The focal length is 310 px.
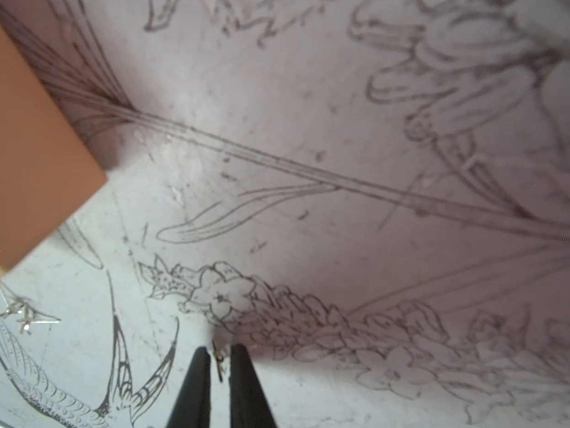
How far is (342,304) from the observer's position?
8.7 centimetres

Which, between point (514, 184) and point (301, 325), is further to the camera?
point (301, 325)

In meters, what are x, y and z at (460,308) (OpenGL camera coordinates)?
(0.039, -0.020, -0.085)

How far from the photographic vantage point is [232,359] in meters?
0.09

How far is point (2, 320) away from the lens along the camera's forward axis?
108 millimetres

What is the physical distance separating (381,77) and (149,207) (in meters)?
0.06

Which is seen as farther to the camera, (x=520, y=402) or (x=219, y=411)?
(x=219, y=411)

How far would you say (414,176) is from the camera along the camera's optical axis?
0.07 metres

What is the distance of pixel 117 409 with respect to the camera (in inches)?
5.23

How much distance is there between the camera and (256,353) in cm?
10.2

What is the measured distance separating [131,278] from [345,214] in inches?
2.54

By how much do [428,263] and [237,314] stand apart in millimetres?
51

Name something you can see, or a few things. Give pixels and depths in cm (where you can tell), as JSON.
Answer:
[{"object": "printed tabletop", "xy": [311, 205], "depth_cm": 7.2}, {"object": "tiny earring", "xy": [218, 362]}]

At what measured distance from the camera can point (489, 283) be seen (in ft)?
0.26

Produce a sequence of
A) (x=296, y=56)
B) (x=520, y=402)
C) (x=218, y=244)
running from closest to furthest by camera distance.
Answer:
(x=296, y=56), (x=218, y=244), (x=520, y=402)

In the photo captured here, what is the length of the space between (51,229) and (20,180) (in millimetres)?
10

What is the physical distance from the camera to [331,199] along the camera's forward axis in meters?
0.07

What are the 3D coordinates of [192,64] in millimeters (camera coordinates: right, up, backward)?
(-18, 27, -56)
